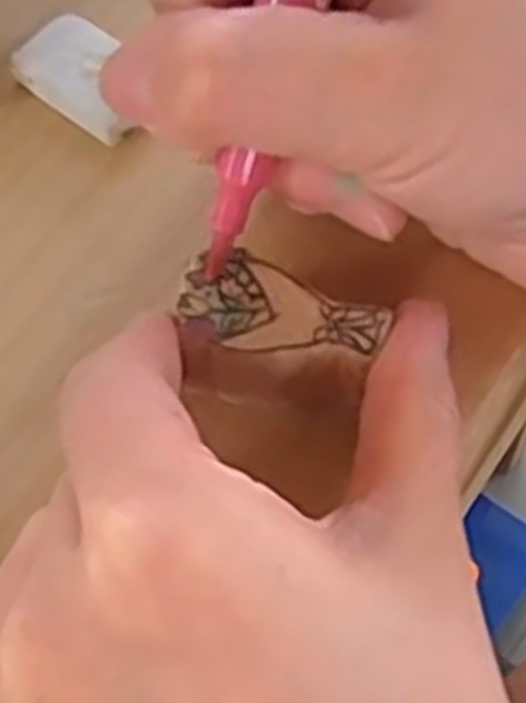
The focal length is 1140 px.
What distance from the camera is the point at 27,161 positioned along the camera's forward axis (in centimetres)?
25.5

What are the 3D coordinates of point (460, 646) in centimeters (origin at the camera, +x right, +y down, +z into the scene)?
(3.0, 4.4, 16.7)

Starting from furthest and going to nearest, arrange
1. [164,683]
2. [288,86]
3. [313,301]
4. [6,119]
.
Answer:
1. [6,119]
2. [313,301]
3. [288,86]
4. [164,683]

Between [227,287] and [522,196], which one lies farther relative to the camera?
[227,287]

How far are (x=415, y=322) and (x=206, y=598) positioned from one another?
0.264 ft

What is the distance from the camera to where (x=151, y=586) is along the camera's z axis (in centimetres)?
14.7

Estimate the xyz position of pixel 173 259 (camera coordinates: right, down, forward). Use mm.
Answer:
(-18, -18, 236)

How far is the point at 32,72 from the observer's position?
0.260 meters

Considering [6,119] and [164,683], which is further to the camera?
[6,119]

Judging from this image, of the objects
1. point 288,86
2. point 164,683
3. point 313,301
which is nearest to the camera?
point 164,683

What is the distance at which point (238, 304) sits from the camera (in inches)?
8.30

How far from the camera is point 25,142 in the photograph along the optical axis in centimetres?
25.7

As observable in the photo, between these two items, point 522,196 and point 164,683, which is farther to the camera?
point 522,196

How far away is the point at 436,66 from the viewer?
17.9cm

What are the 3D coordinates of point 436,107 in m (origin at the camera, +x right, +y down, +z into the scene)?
(0.026, -0.037, 0.180)

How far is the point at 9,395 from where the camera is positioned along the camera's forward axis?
22.7 cm

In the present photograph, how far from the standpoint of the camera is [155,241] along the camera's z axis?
0.786ft

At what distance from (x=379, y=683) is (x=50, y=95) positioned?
0.160 m

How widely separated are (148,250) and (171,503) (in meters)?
0.098

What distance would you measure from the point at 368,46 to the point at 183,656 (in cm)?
9.5

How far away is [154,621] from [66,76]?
15.0 cm

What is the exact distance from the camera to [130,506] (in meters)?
0.150
